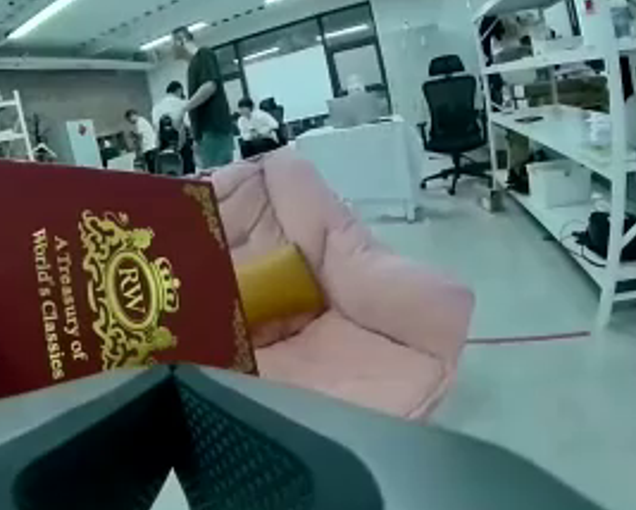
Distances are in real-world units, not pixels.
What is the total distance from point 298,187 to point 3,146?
419.5 centimetres

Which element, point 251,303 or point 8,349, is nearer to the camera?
point 8,349

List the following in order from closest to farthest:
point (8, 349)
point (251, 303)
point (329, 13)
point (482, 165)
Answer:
point (8, 349), point (251, 303), point (482, 165), point (329, 13)

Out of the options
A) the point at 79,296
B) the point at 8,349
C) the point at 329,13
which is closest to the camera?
the point at 8,349

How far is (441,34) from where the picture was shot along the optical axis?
480.3cm

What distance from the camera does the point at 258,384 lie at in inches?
4.00

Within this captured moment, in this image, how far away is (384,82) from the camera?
201.95 inches

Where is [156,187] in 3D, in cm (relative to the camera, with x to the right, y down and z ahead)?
(-11.3, -4.7, 23.4)

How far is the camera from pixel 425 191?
3469mm

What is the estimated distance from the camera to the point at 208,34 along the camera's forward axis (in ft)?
15.611

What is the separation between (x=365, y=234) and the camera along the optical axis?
96.6 centimetres

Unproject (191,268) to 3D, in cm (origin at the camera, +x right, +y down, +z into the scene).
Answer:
(-8.9, 1.1, 25.0)

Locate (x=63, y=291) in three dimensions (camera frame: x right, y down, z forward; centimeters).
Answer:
(-13.6, 2.6, 16.5)

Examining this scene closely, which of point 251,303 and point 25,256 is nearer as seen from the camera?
point 25,256

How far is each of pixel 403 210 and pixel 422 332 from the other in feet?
7.275

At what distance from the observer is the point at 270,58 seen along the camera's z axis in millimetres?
4889

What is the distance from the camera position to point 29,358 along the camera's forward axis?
5.62 inches

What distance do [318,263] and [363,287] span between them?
0.176 meters

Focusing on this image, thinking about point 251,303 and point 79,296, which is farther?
point 251,303

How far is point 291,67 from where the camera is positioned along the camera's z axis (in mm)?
4950

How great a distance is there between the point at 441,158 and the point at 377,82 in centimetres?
188.2

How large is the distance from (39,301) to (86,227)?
5.4cm

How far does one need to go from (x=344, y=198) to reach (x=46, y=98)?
423.2 cm
